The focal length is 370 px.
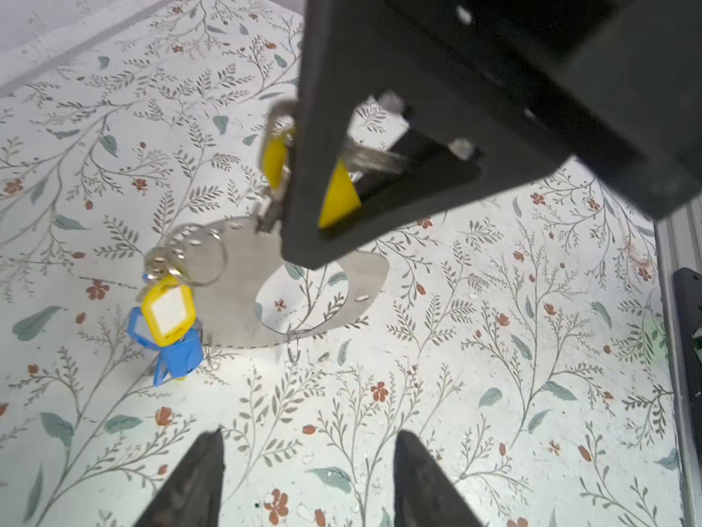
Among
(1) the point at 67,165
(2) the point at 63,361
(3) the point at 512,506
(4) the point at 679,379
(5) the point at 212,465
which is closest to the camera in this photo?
(5) the point at 212,465

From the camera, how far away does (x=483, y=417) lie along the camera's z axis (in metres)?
0.32

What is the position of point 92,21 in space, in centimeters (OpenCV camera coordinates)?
(-34.6, -30.3, 44.3)

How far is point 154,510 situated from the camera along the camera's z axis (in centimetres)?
6.3

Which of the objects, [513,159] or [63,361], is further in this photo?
[63,361]

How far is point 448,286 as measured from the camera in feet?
1.23

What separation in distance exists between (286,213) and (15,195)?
0.34 m

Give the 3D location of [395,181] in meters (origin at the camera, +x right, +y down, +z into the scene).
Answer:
(0.013, -0.024, 0.115)

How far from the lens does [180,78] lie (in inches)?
16.62

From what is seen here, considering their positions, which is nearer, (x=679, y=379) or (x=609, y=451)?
(x=609, y=451)

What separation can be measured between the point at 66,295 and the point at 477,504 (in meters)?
0.34

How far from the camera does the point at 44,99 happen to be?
354mm

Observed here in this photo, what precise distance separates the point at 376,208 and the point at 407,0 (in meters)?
0.06

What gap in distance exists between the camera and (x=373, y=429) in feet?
0.95

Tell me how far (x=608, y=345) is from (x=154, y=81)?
54.8cm

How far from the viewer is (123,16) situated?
47.0 centimetres

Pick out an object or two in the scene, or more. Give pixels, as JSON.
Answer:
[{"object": "keyring", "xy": [339, 201]}]

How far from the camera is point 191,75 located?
431 mm
